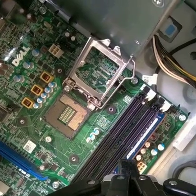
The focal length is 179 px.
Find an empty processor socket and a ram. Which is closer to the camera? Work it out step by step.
Empty processor socket: pixel (67, 113), depth ≈ 21.1 cm
Ram: pixel (144, 135), depth ≈ 18.8 cm
Depths: 18.8 < 21.1
Closer: ram
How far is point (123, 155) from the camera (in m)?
0.210
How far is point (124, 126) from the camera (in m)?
0.207
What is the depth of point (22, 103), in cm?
20.2
